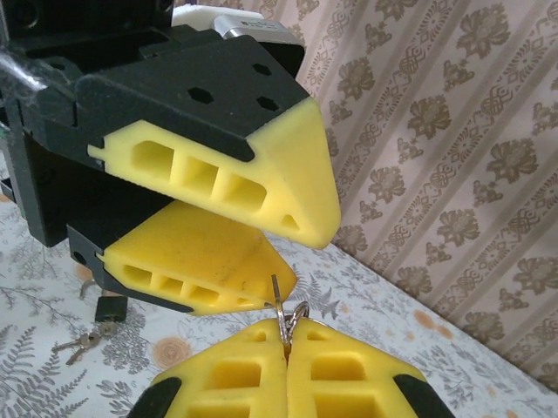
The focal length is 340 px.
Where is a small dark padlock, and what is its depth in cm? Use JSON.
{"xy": [110, 306], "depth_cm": 37.8}
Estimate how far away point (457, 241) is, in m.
0.596
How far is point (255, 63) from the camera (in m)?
0.094
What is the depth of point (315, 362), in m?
0.071
